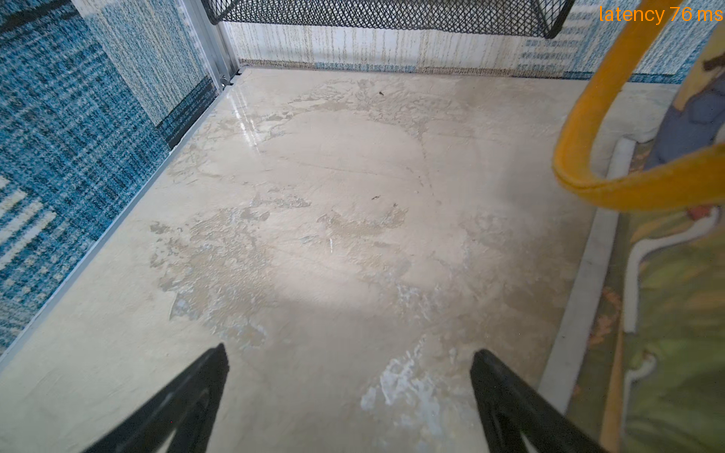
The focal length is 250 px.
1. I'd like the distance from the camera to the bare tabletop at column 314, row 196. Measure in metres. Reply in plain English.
Its depth is about 0.230 m.
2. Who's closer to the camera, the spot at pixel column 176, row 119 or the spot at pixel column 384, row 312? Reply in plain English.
Looks like the spot at pixel column 384, row 312.
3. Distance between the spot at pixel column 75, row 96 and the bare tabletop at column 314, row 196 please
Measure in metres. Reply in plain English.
Around 0.250 m.
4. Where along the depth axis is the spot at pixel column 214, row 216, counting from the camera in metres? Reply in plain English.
Somewhere near 0.222 m.
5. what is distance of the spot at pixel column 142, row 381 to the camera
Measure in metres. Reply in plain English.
The depth is 0.152 m.
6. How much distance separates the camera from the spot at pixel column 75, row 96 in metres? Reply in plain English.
That's 0.243 m.
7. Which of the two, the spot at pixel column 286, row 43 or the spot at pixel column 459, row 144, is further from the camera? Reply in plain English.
The spot at pixel column 286, row 43, it's more distant.
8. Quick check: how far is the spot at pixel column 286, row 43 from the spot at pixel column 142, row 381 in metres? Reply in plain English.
I'd say 0.405 m.
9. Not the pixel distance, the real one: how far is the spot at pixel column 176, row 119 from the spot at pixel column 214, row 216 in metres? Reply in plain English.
~0.233 m
